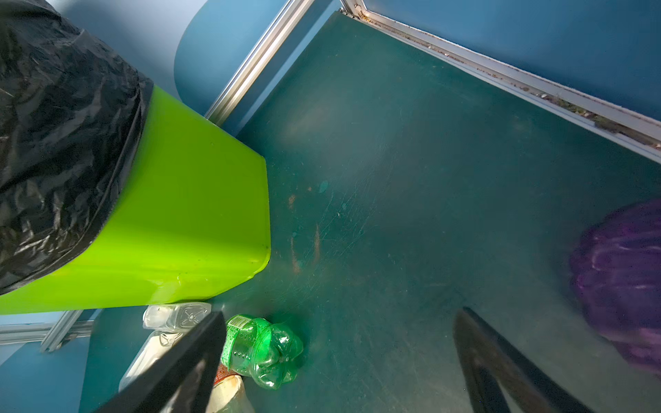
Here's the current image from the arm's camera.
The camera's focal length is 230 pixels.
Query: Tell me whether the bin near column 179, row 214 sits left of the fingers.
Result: Yes
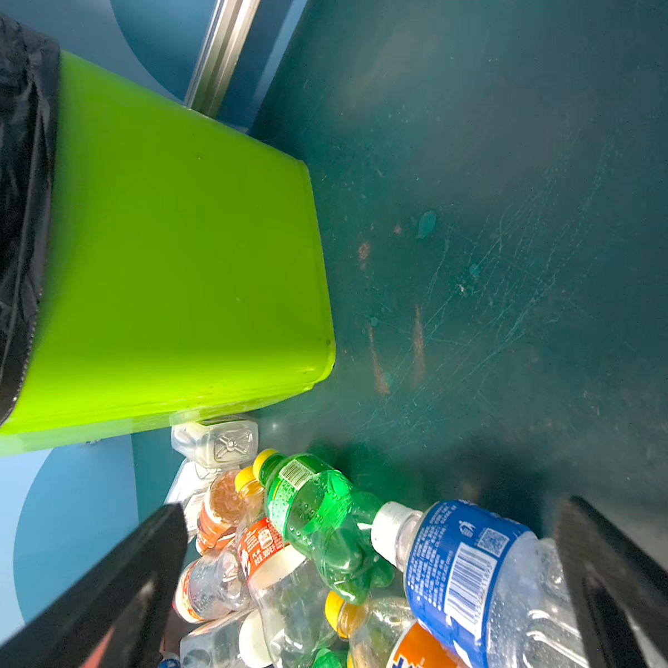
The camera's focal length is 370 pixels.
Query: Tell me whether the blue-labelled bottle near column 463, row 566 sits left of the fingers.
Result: No
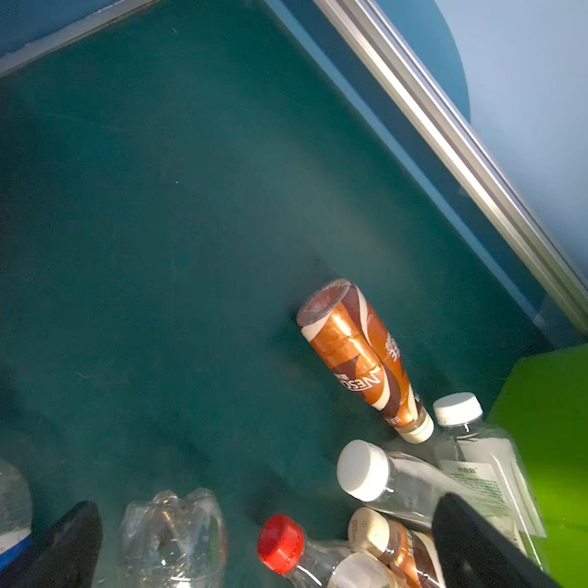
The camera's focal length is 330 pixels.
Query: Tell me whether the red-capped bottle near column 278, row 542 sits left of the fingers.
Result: No
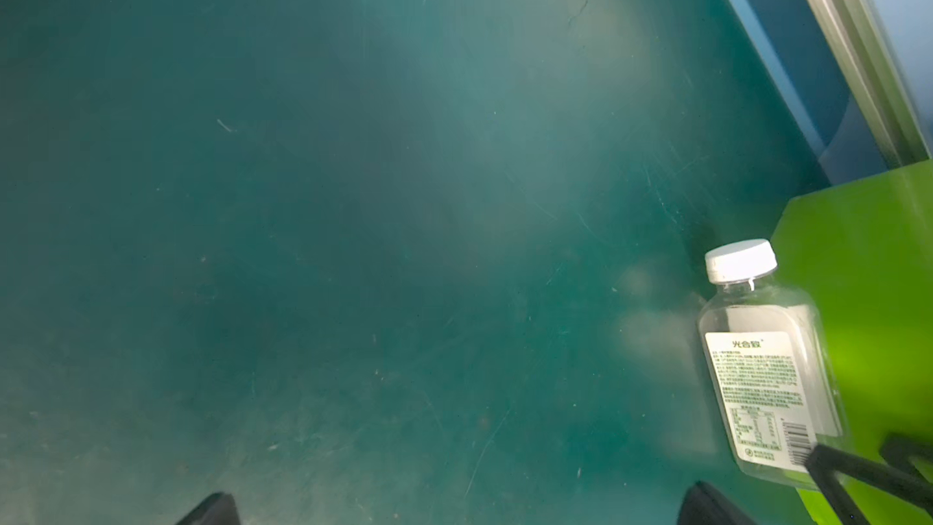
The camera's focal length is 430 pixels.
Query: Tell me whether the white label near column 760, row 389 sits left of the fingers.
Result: No
